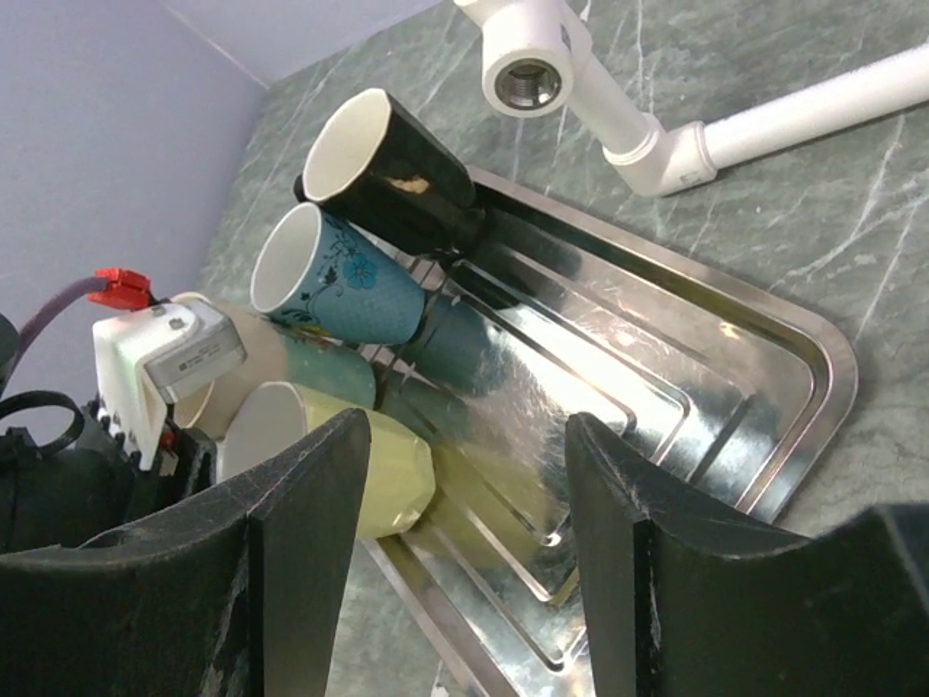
### Is the measured width of the blue mug seen at <331, 289> above 0.16 metres?
No.

### Given that the metal tray seen at <584, 323> won't move, must the blue mug seen at <331, 289> go left or right to reach it?
right

